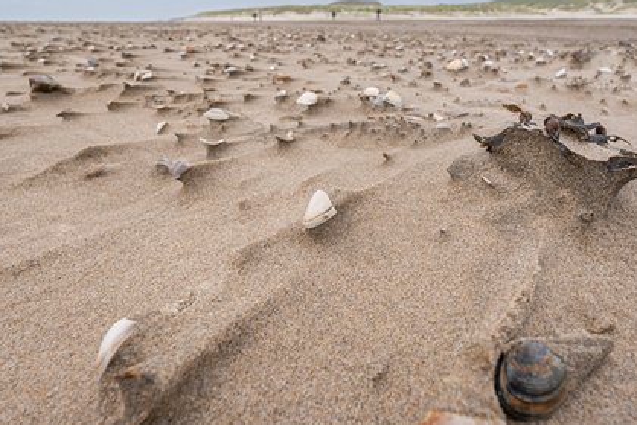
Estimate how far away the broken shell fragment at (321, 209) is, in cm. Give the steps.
Edges: (302, 223), (334, 203)
True span ≈ 2.4 cm
Span in pixels = √((334 - 302)² + (223 - 203)²) = 38 px
Focal length ≈ 470 px
Depth = focal length × true span / span in pixels = 470 × 2.4 / 38 = 29.7 cm
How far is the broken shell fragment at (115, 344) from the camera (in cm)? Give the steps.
Edges: (134, 319), (97, 368)
True span ≈ 2.6 cm
Span in pixels = √((134 - 97)² + (368 - 319)²) = 61 px
Depth = focal length × true span / span in pixels = 470 × 2.6 / 61 = 20.0 cm
